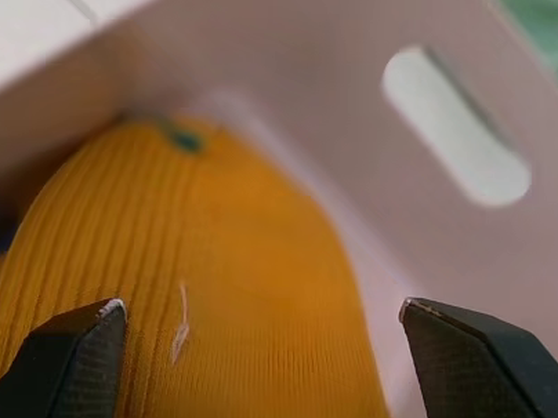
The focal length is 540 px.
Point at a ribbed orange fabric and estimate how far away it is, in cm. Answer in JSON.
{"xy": [149, 221], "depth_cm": 12.1}
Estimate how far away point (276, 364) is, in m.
0.111
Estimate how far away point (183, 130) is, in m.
0.148
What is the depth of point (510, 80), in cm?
16.8
